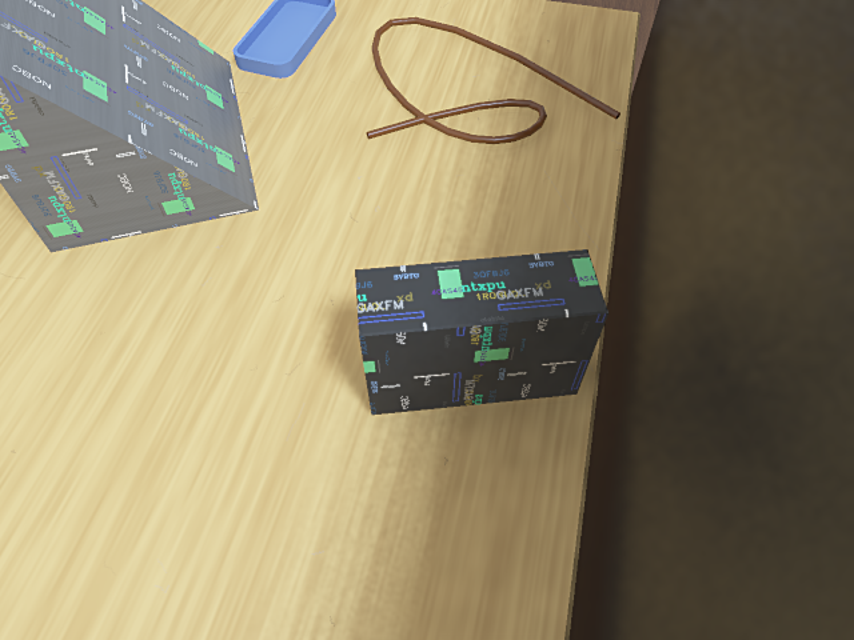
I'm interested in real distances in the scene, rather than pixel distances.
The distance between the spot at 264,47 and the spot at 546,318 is 33.1 cm.
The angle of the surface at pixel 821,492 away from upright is 0°.
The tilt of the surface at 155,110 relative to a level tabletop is 51°.
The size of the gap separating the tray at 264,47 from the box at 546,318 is 23.5 cm.
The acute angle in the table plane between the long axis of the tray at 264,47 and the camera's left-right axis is 71°.
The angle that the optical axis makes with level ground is 56°.
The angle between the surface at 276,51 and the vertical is 90°.
